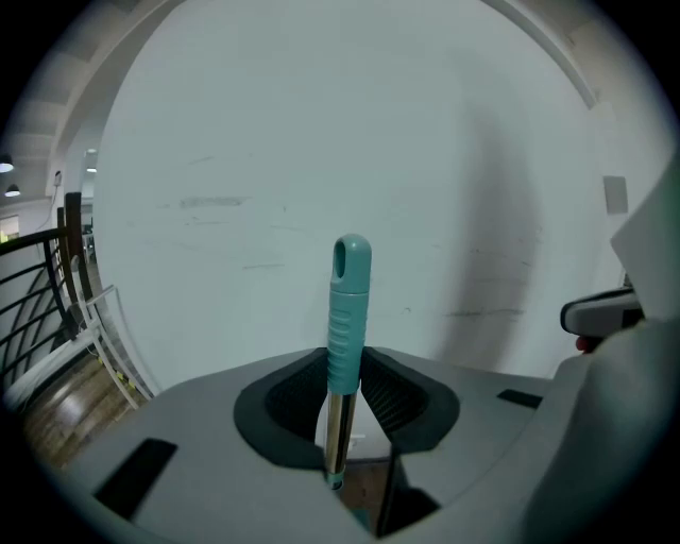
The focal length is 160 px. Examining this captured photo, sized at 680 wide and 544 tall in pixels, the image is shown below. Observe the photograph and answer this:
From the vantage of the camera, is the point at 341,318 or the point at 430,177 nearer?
the point at 341,318

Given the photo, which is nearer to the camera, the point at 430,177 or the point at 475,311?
the point at 430,177

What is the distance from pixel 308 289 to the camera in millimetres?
234

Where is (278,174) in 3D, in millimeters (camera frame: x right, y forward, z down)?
(-85, 193, -132)

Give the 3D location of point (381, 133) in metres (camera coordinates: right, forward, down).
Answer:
(0.056, 0.178, -0.190)

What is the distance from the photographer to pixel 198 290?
0.234m

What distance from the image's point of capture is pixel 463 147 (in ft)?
0.581

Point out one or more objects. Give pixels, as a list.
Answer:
- metal shaft (338, 436)

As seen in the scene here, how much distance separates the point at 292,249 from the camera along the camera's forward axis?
219 mm

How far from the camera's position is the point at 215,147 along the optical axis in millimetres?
174

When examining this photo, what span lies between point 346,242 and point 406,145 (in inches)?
8.13

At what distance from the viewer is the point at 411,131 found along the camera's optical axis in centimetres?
17.5

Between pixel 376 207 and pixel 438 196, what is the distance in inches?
3.79

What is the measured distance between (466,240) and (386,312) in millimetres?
176

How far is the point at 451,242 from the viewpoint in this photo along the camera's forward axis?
217mm

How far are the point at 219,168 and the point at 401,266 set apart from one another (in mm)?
314

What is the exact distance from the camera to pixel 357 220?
210 millimetres

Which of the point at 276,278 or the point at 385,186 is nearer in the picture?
the point at 385,186
